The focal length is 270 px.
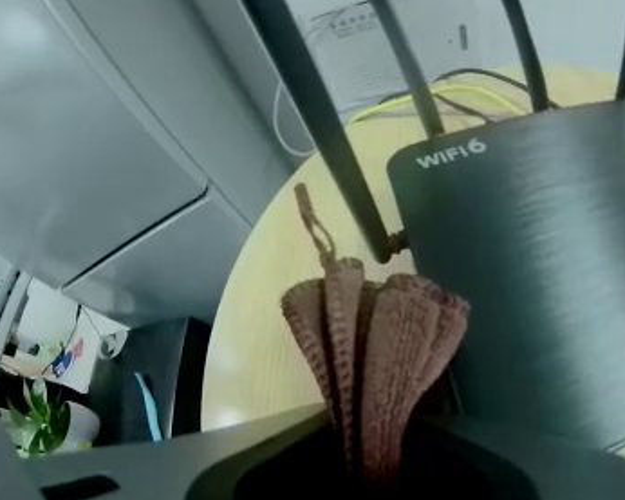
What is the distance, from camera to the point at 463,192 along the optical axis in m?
0.12

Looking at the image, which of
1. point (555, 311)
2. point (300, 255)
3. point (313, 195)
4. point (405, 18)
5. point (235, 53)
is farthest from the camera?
point (235, 53)

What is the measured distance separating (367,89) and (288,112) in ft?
0.85

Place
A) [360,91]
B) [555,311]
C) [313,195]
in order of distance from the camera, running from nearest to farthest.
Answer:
[555,311] < [313,195] < [360,91]

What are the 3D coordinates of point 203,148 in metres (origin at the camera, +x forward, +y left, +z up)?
(0.446, 0.187, 0.169)

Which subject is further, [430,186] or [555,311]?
[430,186]

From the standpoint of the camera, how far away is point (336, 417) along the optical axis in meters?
0.08

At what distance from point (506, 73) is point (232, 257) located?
0.51 metres

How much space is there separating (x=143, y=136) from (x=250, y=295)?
0.916 feet

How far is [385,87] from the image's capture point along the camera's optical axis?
51.0 cm

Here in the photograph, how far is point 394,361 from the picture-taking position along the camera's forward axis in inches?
3.17

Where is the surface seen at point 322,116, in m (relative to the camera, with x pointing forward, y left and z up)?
(0.093, -0.002, 0.048)

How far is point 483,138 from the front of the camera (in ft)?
0.43

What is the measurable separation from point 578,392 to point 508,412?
2.6 centimetres

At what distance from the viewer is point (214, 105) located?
1.758 ft

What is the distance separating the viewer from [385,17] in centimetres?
11.0

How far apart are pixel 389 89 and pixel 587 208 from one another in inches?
21.02

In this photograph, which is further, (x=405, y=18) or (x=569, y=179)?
(x=405, y=18)

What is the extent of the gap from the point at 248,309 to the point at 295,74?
0.518ft

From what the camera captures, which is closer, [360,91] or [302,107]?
[302,107]

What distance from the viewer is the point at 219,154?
0.49 metres

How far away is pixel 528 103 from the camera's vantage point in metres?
0.20

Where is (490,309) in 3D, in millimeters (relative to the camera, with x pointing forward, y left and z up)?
(84, -64, -22)
